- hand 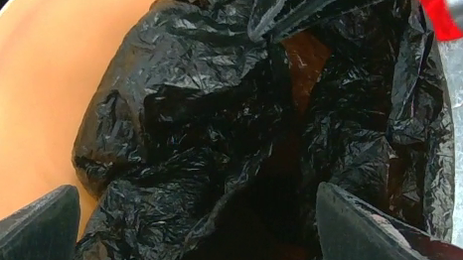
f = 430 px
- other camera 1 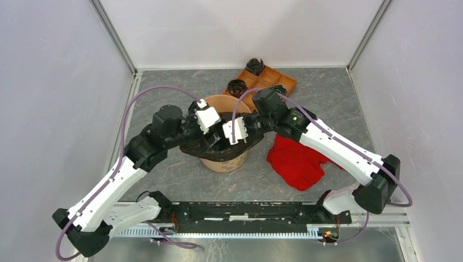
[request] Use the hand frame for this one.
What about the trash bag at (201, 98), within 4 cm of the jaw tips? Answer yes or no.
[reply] No
